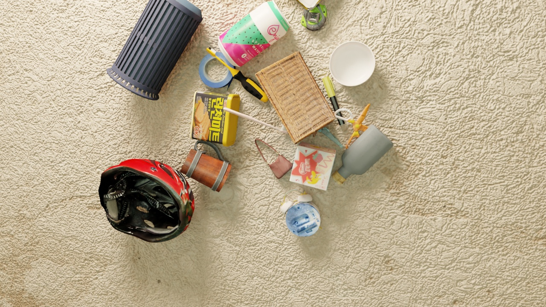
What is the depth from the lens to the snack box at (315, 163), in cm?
96.5
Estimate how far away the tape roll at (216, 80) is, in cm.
100.6
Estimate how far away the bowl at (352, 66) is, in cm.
92.3
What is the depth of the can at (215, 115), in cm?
100.0
